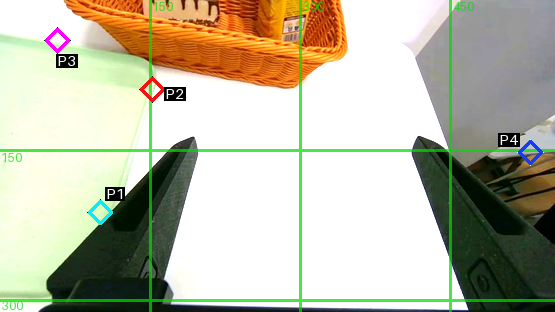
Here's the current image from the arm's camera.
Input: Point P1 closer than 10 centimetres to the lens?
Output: No
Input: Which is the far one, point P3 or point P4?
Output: Point P4
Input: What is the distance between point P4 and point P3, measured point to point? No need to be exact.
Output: Approximately 111 centimetres
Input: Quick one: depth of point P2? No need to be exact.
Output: Approximately 33 centimetres
